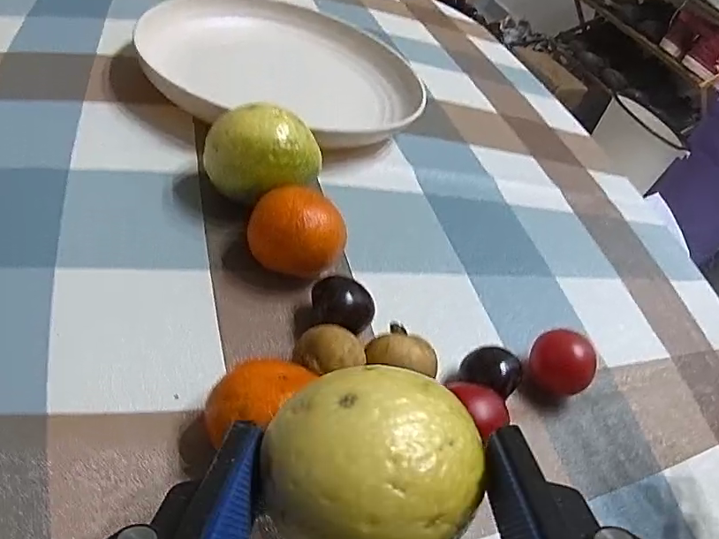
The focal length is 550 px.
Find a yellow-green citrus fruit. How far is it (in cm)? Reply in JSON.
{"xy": [378, 471], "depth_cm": 9.5}
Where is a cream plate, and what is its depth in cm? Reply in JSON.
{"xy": [276, 64], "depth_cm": 35.5}
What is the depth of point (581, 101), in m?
1.615
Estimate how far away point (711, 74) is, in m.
1.255
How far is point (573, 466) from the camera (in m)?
0.220
